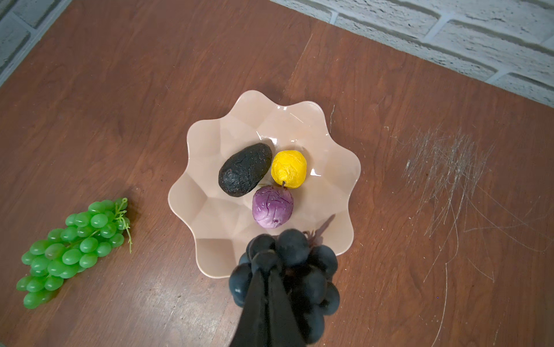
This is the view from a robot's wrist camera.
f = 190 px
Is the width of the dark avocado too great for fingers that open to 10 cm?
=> No
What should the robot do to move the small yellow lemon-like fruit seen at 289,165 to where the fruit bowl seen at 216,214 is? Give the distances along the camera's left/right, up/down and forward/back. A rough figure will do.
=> 11 cm left, then 7 cm down, then 0 cm forward
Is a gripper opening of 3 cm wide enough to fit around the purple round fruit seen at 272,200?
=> No
